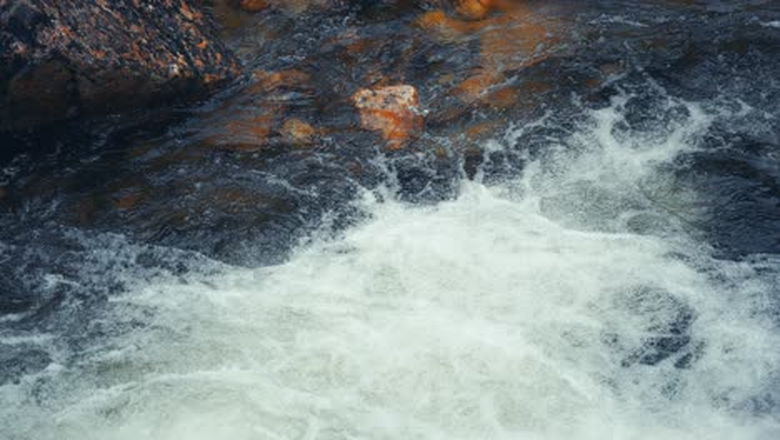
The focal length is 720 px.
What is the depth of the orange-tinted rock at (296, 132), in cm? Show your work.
Edges: (280, 131), (316, 131)
Real span ≈ 36.5 cm
Apparent span = 316 - 280 = 36 px
Distance = focal length · real span / apparent span = 720 · 36.5 / 36 = 730.0 cm
